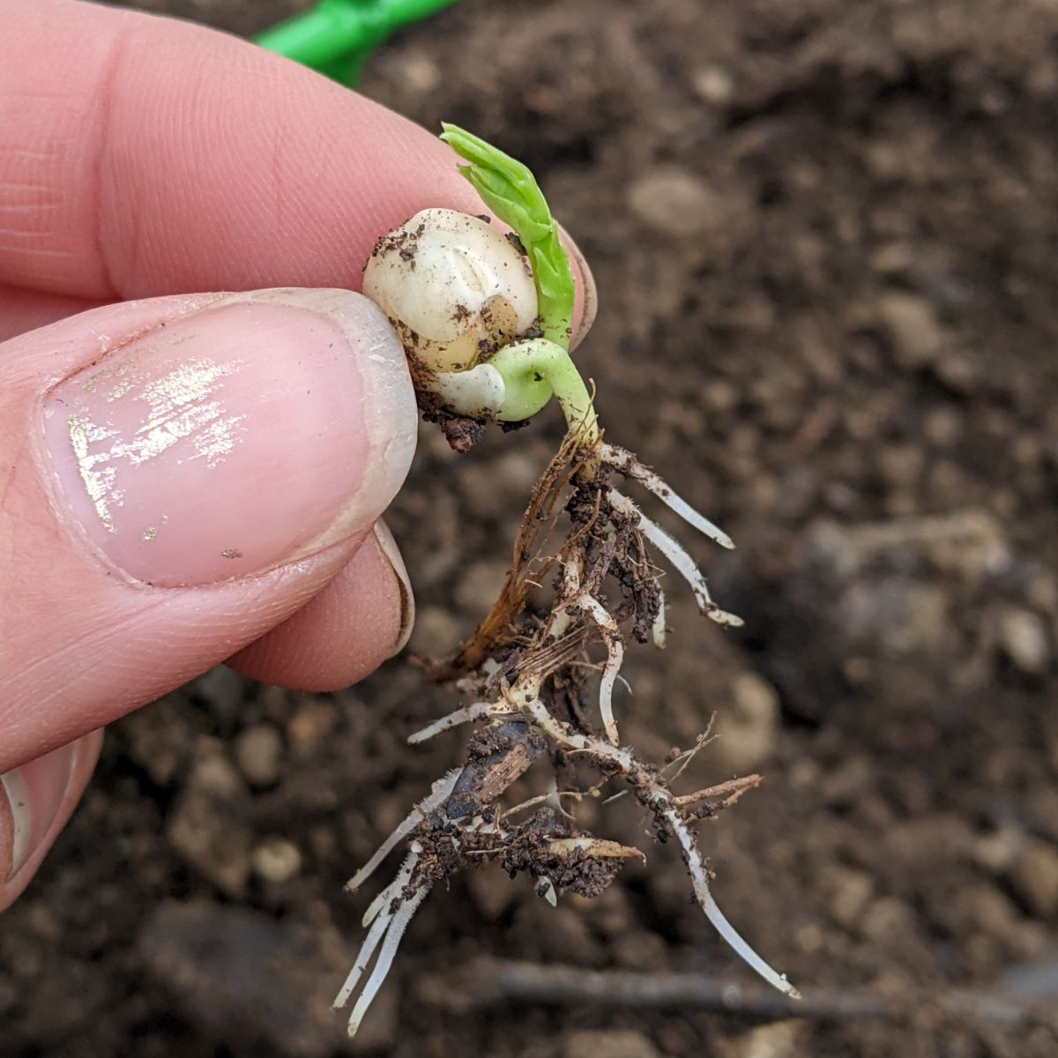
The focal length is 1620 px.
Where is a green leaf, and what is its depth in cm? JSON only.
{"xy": [524, 220], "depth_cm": 6.7}
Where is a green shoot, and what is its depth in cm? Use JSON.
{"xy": [549, 279], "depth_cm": 6.8}
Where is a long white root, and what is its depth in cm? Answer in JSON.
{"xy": [661, 491], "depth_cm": 7.1}
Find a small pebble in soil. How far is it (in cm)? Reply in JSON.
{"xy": [259, 753], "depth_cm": 8.3}
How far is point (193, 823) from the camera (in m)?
0.081
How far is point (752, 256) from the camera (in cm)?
10.7
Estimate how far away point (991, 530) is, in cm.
9.9
